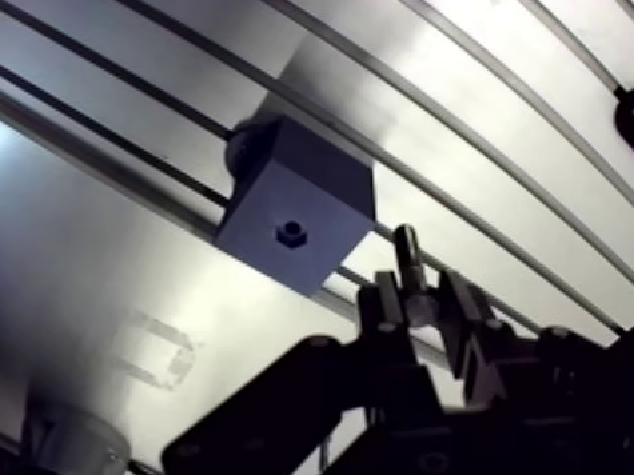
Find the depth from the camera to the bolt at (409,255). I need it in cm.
Its depth is about 18.9 cm.
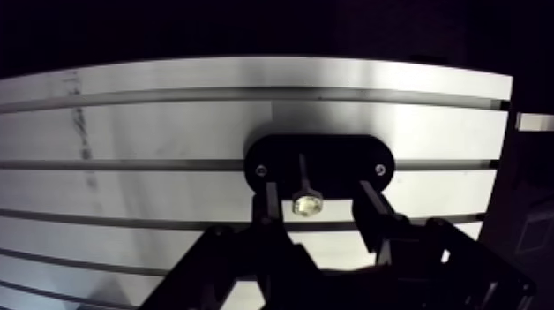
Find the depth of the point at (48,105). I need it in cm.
Its depth is about 21.7 cm.
